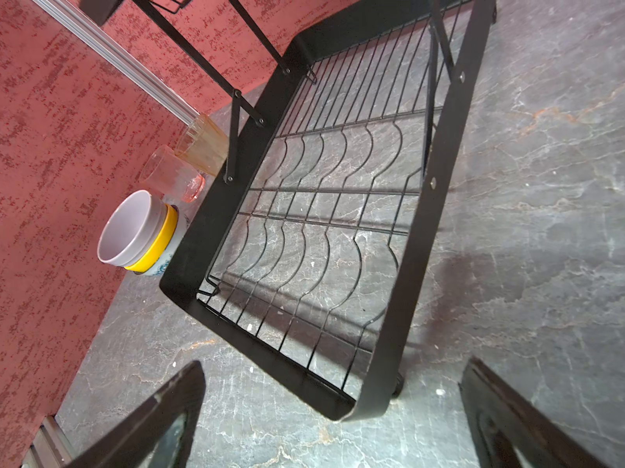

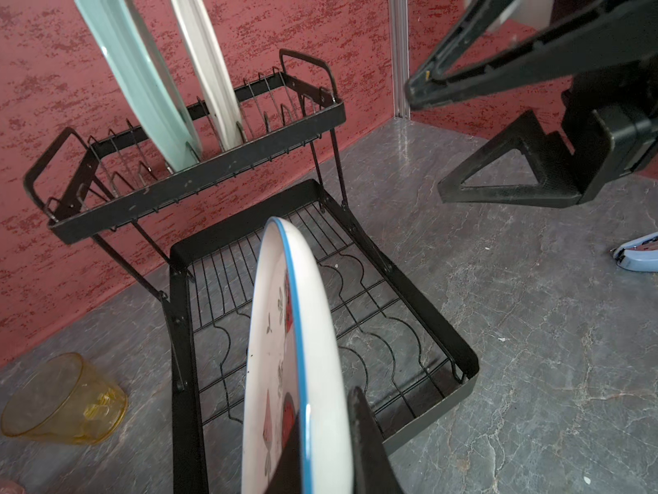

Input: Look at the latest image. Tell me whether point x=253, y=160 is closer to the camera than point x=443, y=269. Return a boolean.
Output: true
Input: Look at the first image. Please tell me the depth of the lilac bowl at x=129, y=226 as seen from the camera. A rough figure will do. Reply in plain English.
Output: It's about 44 cm away.
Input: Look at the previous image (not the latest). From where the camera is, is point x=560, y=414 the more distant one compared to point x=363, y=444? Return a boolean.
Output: false
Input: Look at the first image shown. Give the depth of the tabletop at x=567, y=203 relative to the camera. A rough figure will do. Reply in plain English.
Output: The camera is 17 cm from the tabletop at x=567, y=203.
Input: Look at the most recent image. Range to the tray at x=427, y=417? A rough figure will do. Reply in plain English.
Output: 25 cm or so.
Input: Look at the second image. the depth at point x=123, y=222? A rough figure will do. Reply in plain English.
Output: 23 cm.
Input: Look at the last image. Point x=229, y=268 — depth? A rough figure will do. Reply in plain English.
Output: It's roughly 49 cm from the lens.
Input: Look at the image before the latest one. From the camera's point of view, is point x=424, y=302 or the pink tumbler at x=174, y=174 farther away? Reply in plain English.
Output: That's the pink tumbler at x=174, y=174.
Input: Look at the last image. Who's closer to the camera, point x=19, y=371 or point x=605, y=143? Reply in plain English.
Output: Point x=605, y=143, it seems.
